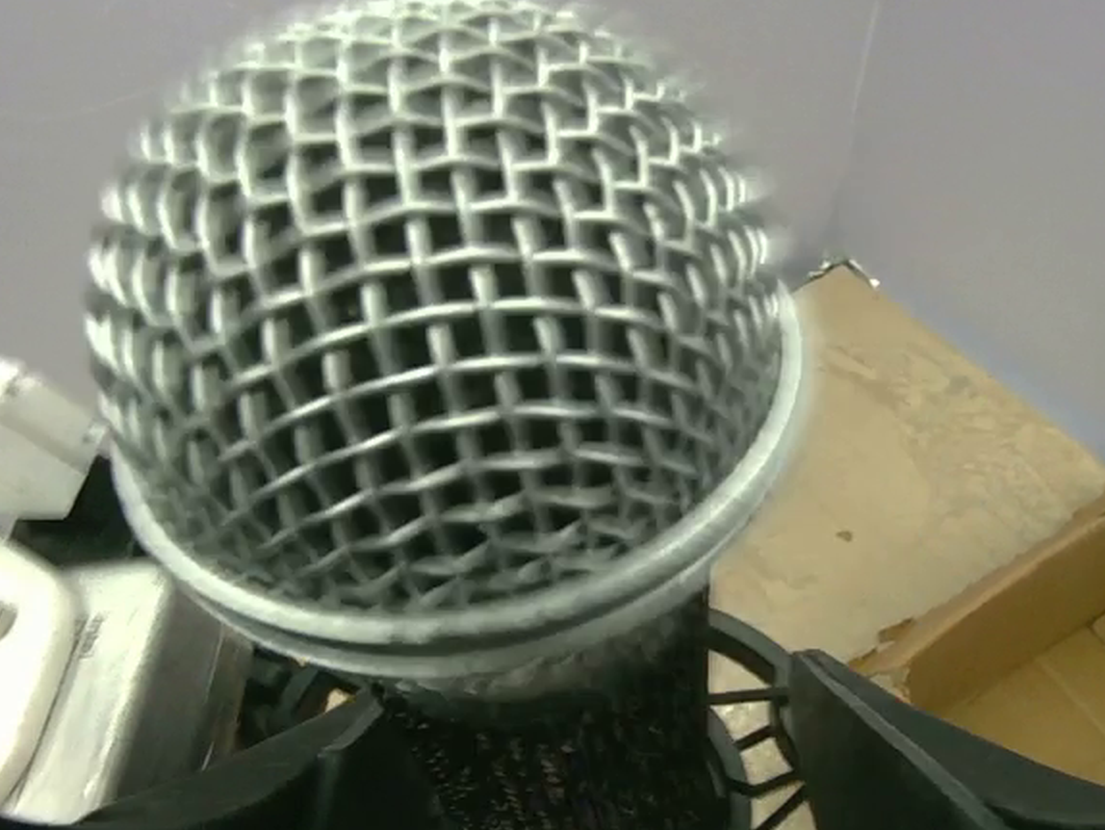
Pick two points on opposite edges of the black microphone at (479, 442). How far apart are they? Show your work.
Actual size ≈ 7.5 cm
Opposite edges: (94, 368), (764, 498)
Size in pixels = √((764 - 94)² + (498 - 368)²) = 682 px
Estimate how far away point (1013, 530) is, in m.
0.544
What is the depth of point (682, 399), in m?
0.091
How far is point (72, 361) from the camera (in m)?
0.415
